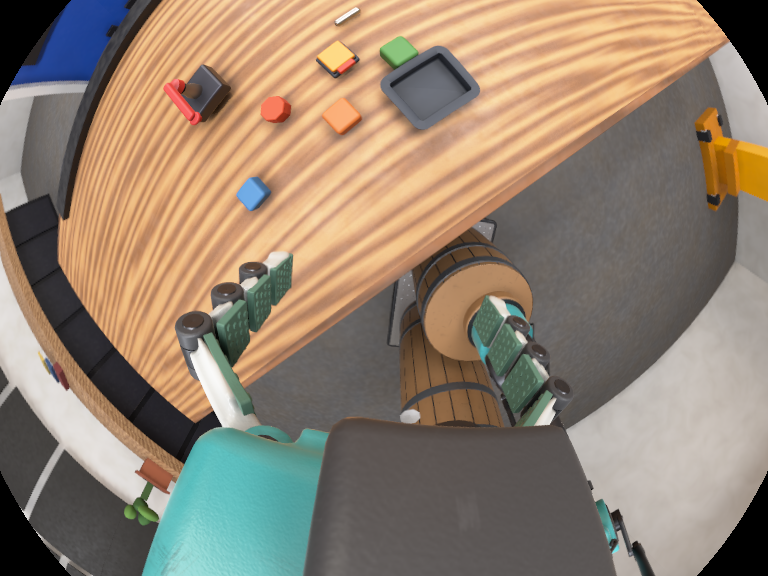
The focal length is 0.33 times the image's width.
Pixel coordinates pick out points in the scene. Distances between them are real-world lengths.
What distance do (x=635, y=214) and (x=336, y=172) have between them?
2.112 metres

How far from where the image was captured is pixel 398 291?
4.465ft

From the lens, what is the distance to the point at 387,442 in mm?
21

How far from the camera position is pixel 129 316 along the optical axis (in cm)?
73.4

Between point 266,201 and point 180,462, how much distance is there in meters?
2.642

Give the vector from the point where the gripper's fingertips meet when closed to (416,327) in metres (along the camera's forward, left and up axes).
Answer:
(1.009, -0.146, -0.179)

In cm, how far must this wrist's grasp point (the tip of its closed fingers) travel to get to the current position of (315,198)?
46.2

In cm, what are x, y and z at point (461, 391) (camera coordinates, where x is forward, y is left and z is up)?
(76.7, -25.4, -33.9)

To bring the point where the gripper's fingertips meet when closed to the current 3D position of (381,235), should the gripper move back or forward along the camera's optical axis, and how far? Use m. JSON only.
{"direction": "forward", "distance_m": 0.423}

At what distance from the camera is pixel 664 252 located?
50.78 inches

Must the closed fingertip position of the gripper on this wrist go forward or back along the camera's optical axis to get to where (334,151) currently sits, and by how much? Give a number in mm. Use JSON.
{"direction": "forward", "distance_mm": 337}

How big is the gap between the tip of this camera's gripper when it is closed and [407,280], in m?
1.187

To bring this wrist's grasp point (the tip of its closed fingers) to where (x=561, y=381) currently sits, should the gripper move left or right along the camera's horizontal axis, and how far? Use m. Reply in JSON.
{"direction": "right", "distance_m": 0.072}

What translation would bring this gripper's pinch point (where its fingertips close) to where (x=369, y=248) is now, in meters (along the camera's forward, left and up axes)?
(0.438, 0.036, 0.093)

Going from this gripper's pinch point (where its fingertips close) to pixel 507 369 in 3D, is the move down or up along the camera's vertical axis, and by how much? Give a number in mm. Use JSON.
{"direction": "down", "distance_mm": 39}

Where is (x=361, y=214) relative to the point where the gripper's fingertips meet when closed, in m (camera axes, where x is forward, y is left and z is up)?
(0.401, 0.053, 0.165)

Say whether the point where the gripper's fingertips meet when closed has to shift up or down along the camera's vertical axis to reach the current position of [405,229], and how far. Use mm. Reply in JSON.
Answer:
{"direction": "up", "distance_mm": 133}

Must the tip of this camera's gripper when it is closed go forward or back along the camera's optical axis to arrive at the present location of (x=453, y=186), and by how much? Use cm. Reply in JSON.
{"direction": "forward", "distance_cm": 36.5}

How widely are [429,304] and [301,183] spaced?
0.467m

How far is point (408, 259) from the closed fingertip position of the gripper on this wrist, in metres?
0.456
